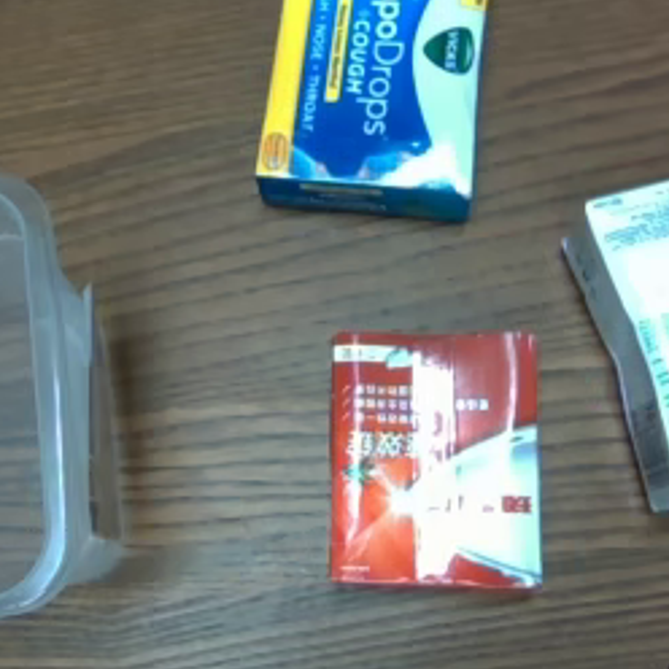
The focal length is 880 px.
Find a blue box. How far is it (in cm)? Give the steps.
Pixel: (376, 79)
Opposite edges: (275, 57), (479, 77)
Size in pixels = sqrt((479 - 275)^2 + (77 - 57)^2) = 205 px
Actual size ≈ 7.8 cm
Distance from the camera = focal length * actual size / size in pixels = 880 * 7.8 / 205 = 33.5 cm
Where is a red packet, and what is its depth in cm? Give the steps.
Pixel: (435, 392)
Opposite edges: (435, 335), (435, 584)
Size in pixels = 584 - 335 = 249 px
Actual size ≈ 8.5 cm
Distance from the camera = focal length * actual size / size in pixels = 880 * 8.5 / 249 = 30.0 cm
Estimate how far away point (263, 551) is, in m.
0.329
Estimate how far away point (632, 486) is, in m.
0.314
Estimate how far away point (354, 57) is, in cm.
33.6
